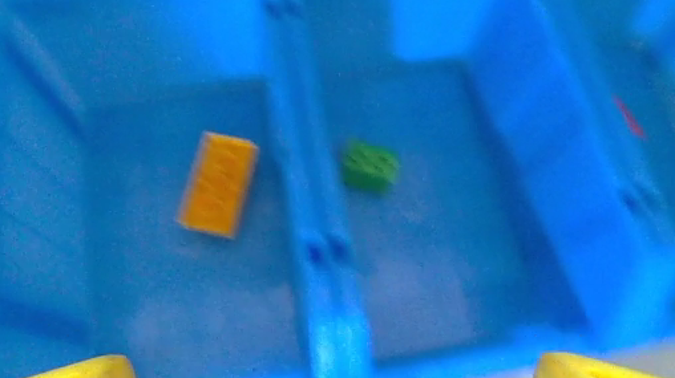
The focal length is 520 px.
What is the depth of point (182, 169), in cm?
35.3
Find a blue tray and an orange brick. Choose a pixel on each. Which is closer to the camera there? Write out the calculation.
Blue tray: pixel (20, 135), depth ≈ 26.6 cm
Orange brick: pixel (219, 185), depth ≈ 32.6 cm
Comparison: 26.6 < 32.6
Closer: blue tray
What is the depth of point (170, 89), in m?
0.361
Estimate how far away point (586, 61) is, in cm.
27.7
